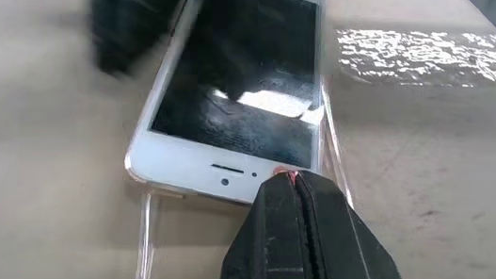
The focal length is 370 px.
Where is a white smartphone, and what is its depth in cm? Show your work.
Location: (233, 112)
Opposite edges: (163, 63), (323, 111)
Span in the image = sqrt((323 - 163)^2 + (111 - 63)^2) = 167 px
Actual span: about 5.7 cm
Distance from the camera = focal length * actual span / span in the image = 370 * 5.7 / 167 = 12.6 cm
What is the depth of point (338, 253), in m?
0.07
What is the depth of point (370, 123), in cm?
14.1
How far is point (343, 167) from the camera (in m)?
0.13
